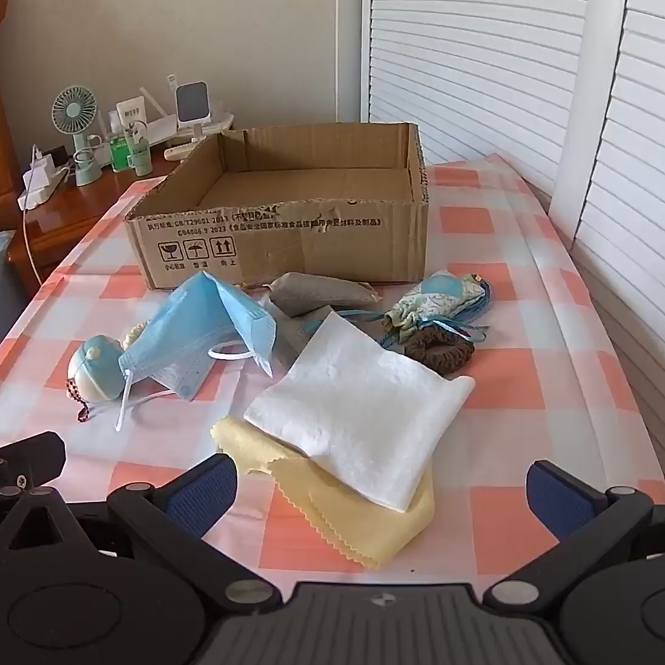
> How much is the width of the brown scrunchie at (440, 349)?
4.1 centimetres
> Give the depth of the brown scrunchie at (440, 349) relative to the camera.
31.5 centimetres
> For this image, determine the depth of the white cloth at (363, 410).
26.4 centimetres
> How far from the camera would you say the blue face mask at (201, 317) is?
29.7 centimetres
